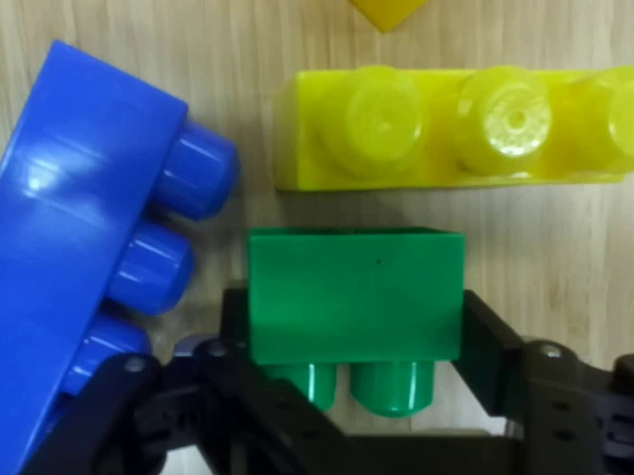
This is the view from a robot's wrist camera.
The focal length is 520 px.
- Across the image, toward the green lego at [355, 290], which way does the blue brick at [108, 153] need to go? Left or right?
= right
- Is the green lego at [355, 290] narrow enough for fingers limited to a 75 mm opening? True or false?
= True.
- Which direction on screen, down or up, brings the green lego at [355, 290] to the blue brick at [108, 153]?
= up
